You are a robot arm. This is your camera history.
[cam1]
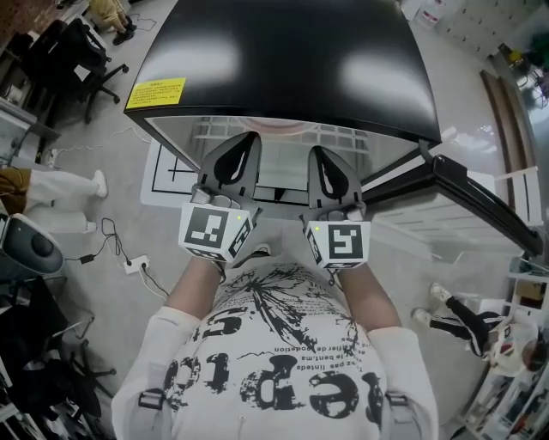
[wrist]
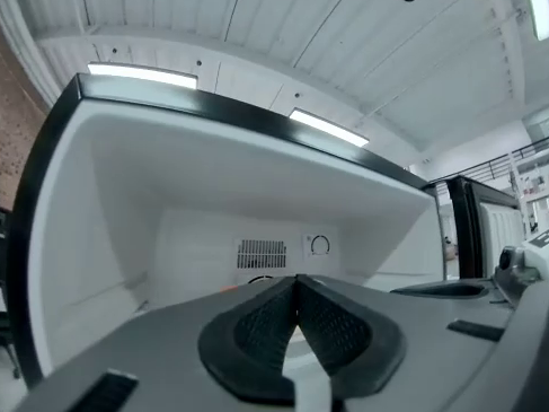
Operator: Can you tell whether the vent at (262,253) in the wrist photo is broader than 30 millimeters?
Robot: yes
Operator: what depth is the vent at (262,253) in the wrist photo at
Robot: 279 millimeters
